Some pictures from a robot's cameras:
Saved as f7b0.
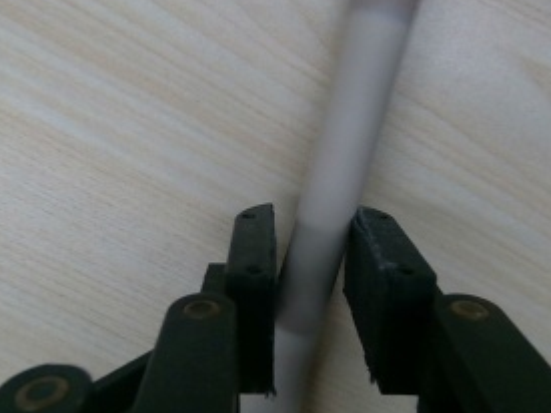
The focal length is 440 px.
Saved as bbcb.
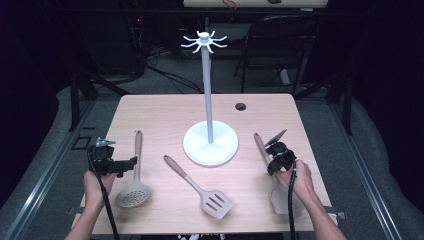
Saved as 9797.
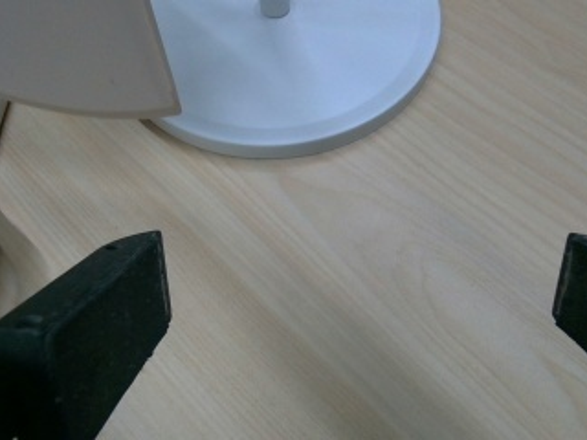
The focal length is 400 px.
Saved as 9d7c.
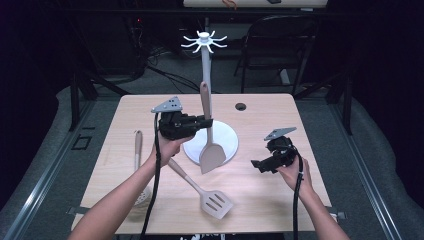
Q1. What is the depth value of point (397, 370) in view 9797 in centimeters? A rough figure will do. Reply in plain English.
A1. Point (397, 370) in view 9797 lies at roughly 17 cm from the camera.

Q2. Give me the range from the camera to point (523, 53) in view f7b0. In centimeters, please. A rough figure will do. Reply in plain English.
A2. Seen from the camera, point (523, 53) in view f7b0 lies at a depth of 11 cm.

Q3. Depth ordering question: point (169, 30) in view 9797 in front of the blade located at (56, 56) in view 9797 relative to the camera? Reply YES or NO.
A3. NO

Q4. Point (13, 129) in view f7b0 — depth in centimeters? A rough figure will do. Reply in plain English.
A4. The distance between the camera and point (13, 129) in view f7b0 comes out to 11 cm.

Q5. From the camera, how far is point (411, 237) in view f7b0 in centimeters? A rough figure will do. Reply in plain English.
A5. Seen from the camera, point (411, 237) in view f7b0 lies at a depth of 11 cm.

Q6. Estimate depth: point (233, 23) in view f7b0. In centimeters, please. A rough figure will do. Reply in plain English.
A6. The distance from the camera to point (233, 23) in view f7b0 is 11 cm.

